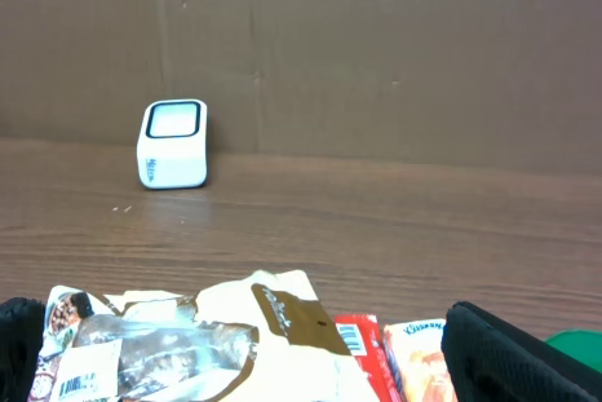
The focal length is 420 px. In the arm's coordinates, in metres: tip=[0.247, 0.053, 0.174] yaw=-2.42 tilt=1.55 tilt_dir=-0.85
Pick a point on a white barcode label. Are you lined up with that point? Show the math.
White barcode label: pixel (349, 331)
Spot straight below the gripper: below the picture
Offset right in the picture ~ 0.072 m
Offset up in the picture ~ 0.162 m
Picture right, in the arm's axes = (cos(yaw), sin(yaw)) = (cos(-2.42), sin(-2.42)) = (-0.751, -0.661)
Picture up, in the arm's axes = (-sin(yaw), cos(yaw)) = (0.661, -0.751)
Move = offset right * picture right + offset up * picture up = 0.072 * (-0.751, -0.661) + 0.162 * (0.661, -0.751) = (0.053, -0.169) m
Goal = tip + move = (0.247, 0.053) + (0.053, -0.169) = (0.300, -0.116) m
Length of the move = sqrt(0.053**2 + (-0.169)**2) = 0.177 m
Lined up (within 0.02 m)? 0.177 >= 0.02, so no
